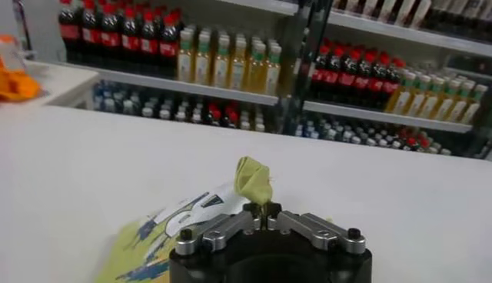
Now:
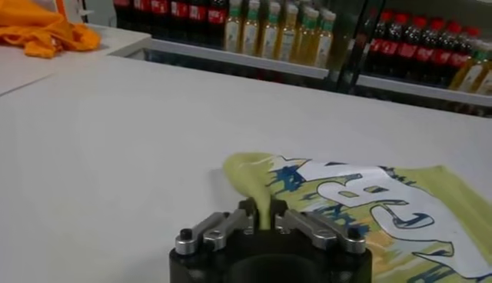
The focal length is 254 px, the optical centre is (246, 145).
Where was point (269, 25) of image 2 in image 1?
[220, 57]
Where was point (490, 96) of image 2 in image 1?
[417, 118]
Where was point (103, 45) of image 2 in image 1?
[43, 91]
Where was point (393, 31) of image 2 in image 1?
[333, 63]
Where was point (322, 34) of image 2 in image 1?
[270, 65]
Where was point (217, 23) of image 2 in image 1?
[170, 55]
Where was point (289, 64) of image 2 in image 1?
[241, 92]
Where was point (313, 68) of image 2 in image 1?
[263, 96]
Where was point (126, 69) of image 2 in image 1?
[64, 122]
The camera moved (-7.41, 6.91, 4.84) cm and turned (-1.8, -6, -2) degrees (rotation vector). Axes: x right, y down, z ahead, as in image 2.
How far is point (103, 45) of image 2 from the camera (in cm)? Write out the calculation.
Match in image 1: (43, 91)
Lens distortion: small
Without the rotation = (43, 91) rotated by (1.8, 6, 2) degrees = (84, 81)
Disparity in y = 81 - 45 = 36 px
Pixels from centre = 81 - 145 = -64 px
Depth = (focal length * move down - pixels from centre * move ahead) / disparity = (254 * 6.91 - (-64) * 4.84) / 36 = (1755.14 - (-309.76)) / 36 = 2064.9 / 36 = 57.4 cm
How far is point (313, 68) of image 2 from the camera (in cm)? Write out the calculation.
Match in image 1: (263, 96)
Lens distortion: small
Without the rotation = (263, 96) rotated by (1.8, 6, 2) degrees = (292, 88)
Disparity in x = 292 - 313 = -21 px
Pixels from centre = 292 - 246 = 46 px
Depth = (focal length * move right - pixels from centre * move ahead) / disparity = (254 * (-7.41) - 46 * 4.84) / (-21) = (-1882.14 - 222.64) / (-21) = -2104.78 / (-21) = 100.2 cm
